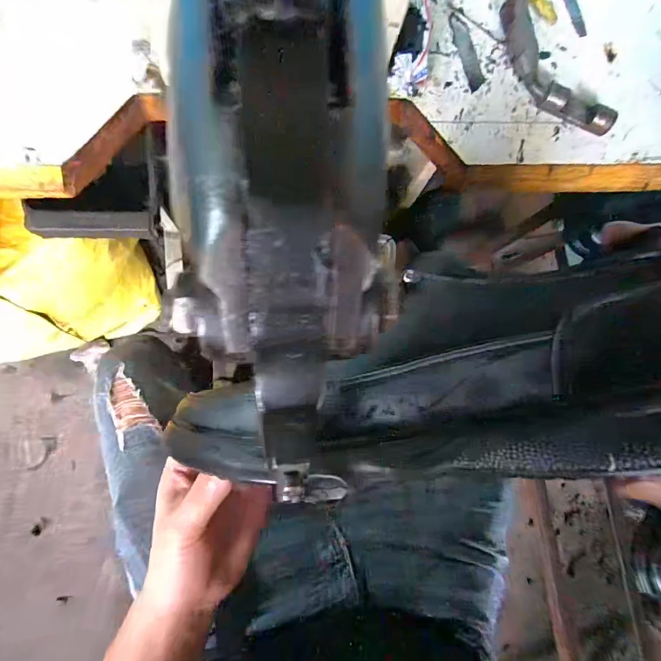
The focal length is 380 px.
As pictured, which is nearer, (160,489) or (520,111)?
(160,489)

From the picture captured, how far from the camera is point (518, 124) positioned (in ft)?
1.306

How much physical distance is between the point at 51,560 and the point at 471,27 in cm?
145.2

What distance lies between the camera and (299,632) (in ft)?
1.153

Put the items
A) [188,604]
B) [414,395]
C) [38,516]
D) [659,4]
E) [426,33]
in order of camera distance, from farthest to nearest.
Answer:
[38,516] → [659,4] → [426,33] → [188,604] → [414,395]

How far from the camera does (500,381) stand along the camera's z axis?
16.2 centimetres

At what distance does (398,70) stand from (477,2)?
0.146 metres

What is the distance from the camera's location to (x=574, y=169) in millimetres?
406

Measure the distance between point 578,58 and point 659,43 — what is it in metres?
0.096

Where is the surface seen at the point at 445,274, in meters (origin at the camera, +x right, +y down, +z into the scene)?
(0.057, -0.027, 0.192)

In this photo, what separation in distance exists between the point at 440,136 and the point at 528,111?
100mm

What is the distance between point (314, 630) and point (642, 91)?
25.38 inches

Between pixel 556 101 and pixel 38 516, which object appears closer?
pixel 556 101

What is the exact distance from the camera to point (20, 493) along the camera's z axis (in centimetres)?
96.6

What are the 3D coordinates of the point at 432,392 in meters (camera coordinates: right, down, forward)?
(0.045, 0.028, 0.170)

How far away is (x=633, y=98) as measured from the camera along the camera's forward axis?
1.366 ft

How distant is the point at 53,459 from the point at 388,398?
117.6cm

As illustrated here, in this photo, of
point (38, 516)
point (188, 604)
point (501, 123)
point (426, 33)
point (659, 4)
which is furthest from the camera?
point (38, 516)

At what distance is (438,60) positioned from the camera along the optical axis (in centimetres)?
39.6

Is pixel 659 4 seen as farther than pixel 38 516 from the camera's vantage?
No

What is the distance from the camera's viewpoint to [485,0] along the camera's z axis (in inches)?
16.11

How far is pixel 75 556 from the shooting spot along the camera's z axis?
1.024m

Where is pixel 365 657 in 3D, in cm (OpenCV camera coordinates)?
(3.1, 29.9, 34.4)
